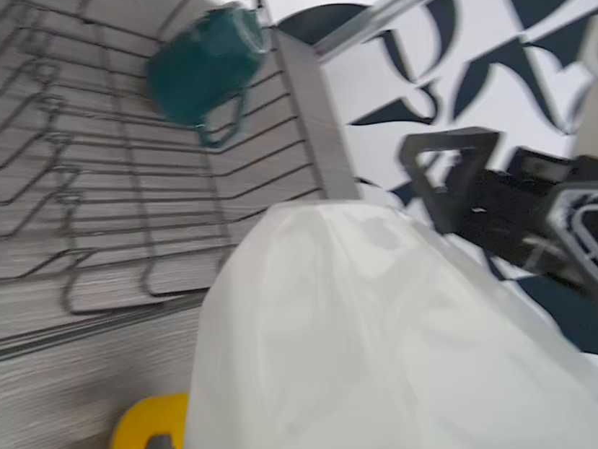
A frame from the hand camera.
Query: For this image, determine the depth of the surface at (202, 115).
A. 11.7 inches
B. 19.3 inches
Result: B
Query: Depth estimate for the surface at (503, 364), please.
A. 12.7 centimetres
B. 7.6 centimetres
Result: B
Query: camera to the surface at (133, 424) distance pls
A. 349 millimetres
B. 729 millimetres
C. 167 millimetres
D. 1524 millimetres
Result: A
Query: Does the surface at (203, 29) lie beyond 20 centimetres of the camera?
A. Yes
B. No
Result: A
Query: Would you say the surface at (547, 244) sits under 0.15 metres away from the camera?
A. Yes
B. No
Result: B
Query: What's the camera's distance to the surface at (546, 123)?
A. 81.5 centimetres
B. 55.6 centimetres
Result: A
